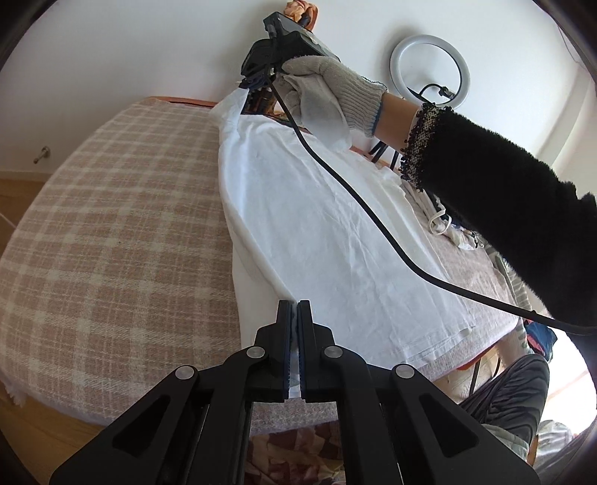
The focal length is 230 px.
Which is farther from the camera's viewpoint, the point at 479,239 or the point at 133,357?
the point at 479,239

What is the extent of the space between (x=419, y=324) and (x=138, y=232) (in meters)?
0.319

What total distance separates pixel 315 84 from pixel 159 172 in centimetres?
21.2

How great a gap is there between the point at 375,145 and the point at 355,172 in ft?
0.997

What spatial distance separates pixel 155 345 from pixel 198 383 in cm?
9.7

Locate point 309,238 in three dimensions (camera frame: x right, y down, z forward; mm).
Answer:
(18, -9, 254)

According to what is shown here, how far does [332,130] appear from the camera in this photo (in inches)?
9.05

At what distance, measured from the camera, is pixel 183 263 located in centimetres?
17.9

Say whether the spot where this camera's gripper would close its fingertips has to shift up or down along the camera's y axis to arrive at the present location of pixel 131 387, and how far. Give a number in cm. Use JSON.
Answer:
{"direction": "down", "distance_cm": 5.7}

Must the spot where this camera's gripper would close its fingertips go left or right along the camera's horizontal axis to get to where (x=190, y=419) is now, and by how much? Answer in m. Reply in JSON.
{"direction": "left", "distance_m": 0.030}

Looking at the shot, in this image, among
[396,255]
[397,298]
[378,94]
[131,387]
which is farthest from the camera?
[396,255]

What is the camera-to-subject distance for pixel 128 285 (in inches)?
5.72

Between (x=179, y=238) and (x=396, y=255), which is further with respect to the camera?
(x=396, y=255)

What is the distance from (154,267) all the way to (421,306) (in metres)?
0.303

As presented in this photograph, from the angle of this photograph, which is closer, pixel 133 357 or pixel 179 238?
pixel 133 357

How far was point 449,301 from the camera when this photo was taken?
29.4 cm

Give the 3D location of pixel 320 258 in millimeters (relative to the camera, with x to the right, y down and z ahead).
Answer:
(28, 12, 239)

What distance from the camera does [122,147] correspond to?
24.2 centimetres

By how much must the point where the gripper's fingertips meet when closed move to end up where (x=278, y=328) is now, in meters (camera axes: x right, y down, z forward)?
(-0.006, 0.000, -0.038)

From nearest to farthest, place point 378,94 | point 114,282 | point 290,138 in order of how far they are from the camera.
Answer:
point 114,282 → point 378,94 → point 290,138

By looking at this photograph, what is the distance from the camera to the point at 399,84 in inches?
18.34

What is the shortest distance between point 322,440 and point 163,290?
0.500 metres

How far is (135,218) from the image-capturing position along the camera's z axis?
7.28 inches

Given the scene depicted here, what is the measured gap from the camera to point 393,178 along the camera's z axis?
0.512 meters

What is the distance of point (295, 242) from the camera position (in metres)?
0.240

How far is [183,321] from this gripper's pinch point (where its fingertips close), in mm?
85

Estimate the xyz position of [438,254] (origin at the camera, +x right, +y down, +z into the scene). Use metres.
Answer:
(0.291, 0.015, 0.396)
